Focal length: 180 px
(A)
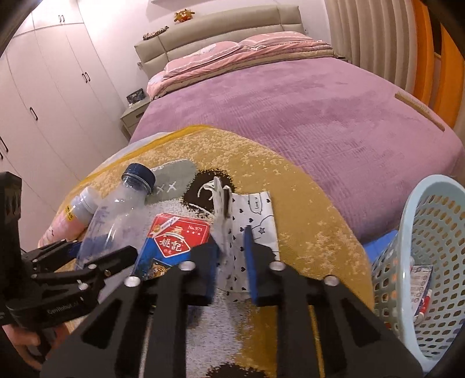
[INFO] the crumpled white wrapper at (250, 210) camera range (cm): 14.8
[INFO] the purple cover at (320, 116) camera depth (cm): 53.7
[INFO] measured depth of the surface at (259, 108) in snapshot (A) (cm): 66.0
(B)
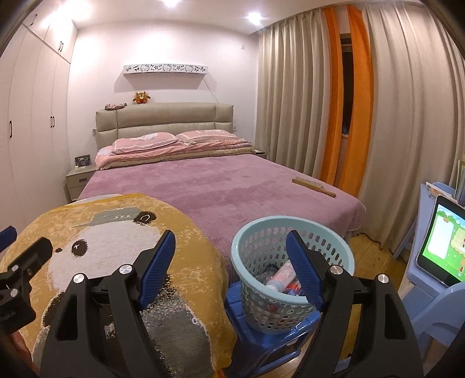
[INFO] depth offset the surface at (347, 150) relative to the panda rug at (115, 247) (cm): 125.9
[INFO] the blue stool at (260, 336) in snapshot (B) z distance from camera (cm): 35.7
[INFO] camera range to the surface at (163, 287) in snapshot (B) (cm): 22.3
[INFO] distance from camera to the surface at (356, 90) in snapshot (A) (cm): 63.3
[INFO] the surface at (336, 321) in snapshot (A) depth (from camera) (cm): 4.3
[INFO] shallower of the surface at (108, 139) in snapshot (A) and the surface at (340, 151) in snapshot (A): surface at (340, 151) in snapshot (A)
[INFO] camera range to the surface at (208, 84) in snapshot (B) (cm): 230.2
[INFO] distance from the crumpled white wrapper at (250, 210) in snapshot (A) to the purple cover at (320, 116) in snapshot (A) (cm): 55.6
